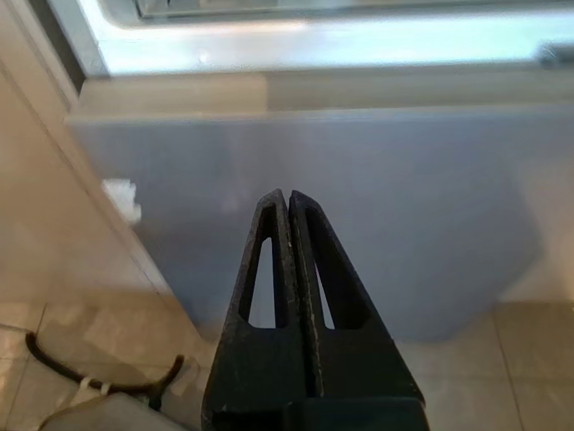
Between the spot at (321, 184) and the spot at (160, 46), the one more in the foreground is the spot at (160, 46).
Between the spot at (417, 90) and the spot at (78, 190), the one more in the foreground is the spot at (417, 90).
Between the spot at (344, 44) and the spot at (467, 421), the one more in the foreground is the spot at (344, 44).
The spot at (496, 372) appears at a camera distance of 946 mm.
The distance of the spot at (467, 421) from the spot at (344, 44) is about 835 mm.
